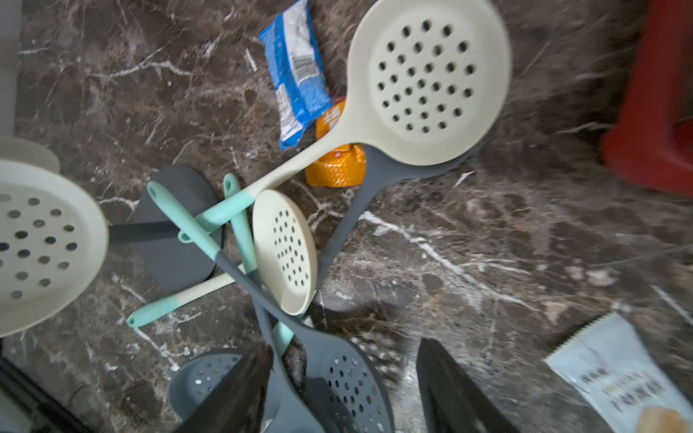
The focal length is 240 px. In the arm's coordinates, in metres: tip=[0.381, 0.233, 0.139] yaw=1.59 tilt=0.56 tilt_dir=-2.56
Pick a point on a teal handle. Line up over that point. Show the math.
Teal handle: at (164, 200)
Spot straight below the gripper: (391, 277)
Error right in the picture ≈ -0.213 m
Error up in the picture ≈ 0.063 m
Picture right, in the arm's axes = (cos(yaw), sin(yaw)) = (cos(1.59), sin(1.59)) = (-0.019, 1.000)
Picture up, in the arm's axes = (-sin(yaw), cos(yaw)) = (-1.000, -0.019)
Move = error right × picture right + error up × picture up = -0.213 × (-0.019, 1.000) + 0.063 × (-1.000, -0.019) = (-0.059, -0.214) m
New position = tip + move = (0.381, 0.233) + (-0.059, -0.214) = (0.322, 0.019) m
Distance to move = √((-0.059)² + (-0.214)²) = 0.222 m
Lined up before the move (within 0.02 m)? 0.222 ≥ 0.02, so no
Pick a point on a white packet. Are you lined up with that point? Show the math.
White packet: at (602, 361)
Spot straight below the gripper: (391, 277)
Error right in the picture ≈ 0.139 m
Error up in the picture ≈ -0.039 m
Picture right, in the arm's axes = (cos(yaw), sin(yaw)) = (cos(1.59), sin(1.59)) = (-0.019, 1.000)
Picture up, in the arm's axes = (-sin(yaw), cos(yaw)) = (-1.000, -0.019)
Move = error right × picture right + error up × picture up = 0.139 × (-0.019, 1.000) + (-0.039) × (-1.000, -0.019) = (0.036, 0.140) m
New position = tip + move = (0.381, 0.233) + (0.036, 0.140) = (0.417, 0.373) m
Distance to move = √(0.036² + 0.140²) = 0.145 m
Lined up (within 0.02 m)? 0.145 ≥ 0.02, so no
